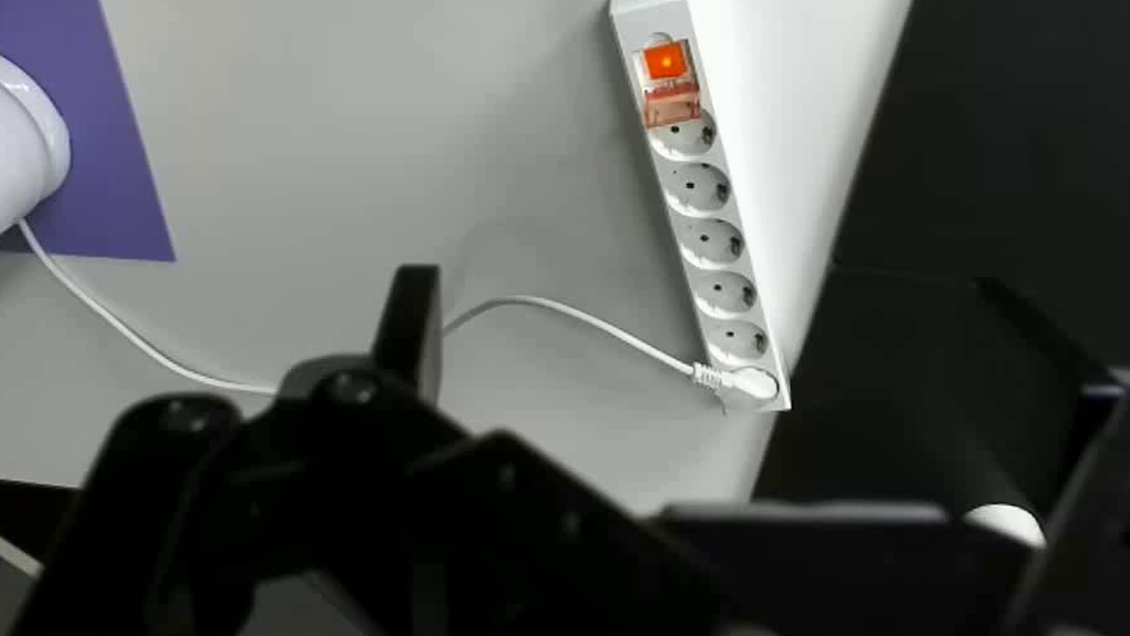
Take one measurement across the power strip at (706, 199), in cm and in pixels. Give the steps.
Actual span: about 4.5 cm
Edge pixels: (665, 210), (734, 192)
Span in the image = sqrt((734 - 665)^2 + (210 - 192)^2) = 71 px
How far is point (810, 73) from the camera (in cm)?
57.9
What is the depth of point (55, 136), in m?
0.683
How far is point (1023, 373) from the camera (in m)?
0.137
